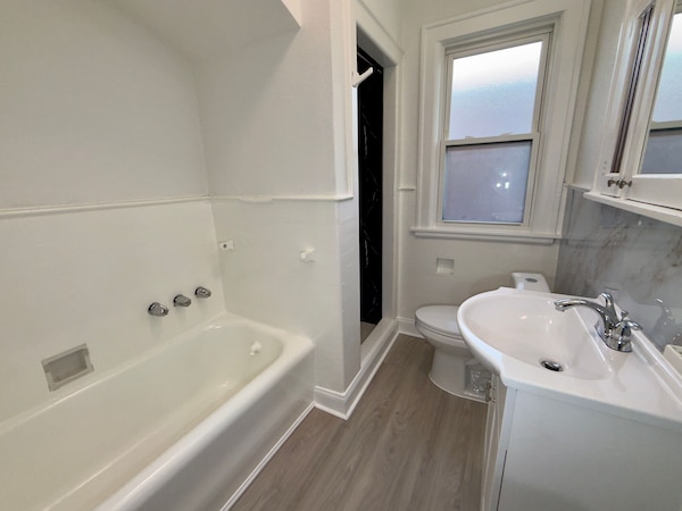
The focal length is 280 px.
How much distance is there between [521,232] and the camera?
5.78 ft

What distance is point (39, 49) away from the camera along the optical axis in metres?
1.05

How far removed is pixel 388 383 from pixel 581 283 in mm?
1185

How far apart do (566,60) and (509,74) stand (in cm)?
29

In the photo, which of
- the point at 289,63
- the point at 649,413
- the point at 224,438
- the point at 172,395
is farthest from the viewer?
the point at 172,395

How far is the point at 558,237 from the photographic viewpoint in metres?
1.66

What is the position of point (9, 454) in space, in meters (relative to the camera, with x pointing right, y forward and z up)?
(-1.19, 1.01, -0.72)

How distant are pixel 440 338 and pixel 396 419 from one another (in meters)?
0.50

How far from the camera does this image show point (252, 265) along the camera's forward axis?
1645mm

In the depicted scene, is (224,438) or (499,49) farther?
(499,49)

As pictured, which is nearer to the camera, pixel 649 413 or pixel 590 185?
pixel 649 413

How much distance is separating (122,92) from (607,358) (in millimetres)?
2088

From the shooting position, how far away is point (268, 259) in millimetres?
1572

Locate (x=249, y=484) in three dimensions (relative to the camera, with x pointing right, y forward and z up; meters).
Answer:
(-0.40, 1.22, -1.00)

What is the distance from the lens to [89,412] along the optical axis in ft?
3.99

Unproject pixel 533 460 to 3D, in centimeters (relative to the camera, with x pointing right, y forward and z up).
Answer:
(50, 71, -53)

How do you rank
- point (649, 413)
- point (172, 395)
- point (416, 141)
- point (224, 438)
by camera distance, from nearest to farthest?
point (649, 413), point (224, 438), point (172, 395), point (416, 141)

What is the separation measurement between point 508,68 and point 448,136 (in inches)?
19.3

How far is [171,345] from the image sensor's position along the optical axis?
1.53 metres

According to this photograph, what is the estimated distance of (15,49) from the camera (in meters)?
1.00

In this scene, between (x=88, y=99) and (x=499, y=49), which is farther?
(x=499, y=49)

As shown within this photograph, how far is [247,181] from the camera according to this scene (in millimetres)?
1531

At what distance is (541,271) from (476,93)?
4.04ft
